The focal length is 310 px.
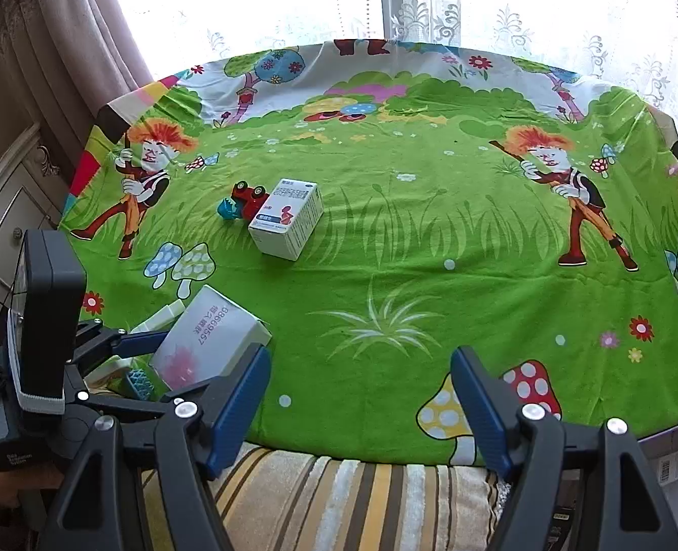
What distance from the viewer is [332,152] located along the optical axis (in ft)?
1.253

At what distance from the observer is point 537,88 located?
0.401 metres

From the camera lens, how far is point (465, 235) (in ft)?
0.919

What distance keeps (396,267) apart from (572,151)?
0.344 metres

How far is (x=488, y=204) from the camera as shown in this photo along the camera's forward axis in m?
0.296

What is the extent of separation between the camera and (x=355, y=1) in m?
0.469

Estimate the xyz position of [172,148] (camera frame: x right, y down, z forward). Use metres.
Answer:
(-0.285, -0.208, 0.441)

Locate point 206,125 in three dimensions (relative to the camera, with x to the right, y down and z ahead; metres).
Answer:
(-0.246, -0.269, 0.485)

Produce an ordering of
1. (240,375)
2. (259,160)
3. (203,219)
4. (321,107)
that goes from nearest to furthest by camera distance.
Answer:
1. (240,375)
2. (203,219)
3. (259,160)
4. (321,107)

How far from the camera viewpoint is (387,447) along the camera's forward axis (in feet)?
0.642

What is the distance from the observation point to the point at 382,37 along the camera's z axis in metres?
0.529

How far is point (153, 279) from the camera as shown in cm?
30.8

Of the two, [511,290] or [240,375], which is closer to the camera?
[240,375]

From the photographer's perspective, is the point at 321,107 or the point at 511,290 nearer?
the point at 511,290

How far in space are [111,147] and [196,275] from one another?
0.301 metres

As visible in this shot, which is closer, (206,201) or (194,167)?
(206,201)

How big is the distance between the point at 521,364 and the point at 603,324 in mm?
99

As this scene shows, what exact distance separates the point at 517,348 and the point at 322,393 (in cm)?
15.7

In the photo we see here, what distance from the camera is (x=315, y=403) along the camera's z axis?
0.221 meters

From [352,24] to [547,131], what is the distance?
46.9 cm

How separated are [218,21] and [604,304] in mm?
849

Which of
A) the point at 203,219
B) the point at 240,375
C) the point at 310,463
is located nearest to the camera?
the point at 240,375

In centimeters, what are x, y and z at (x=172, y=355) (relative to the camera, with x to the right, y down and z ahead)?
(-13.3, 6.4, 21.7)
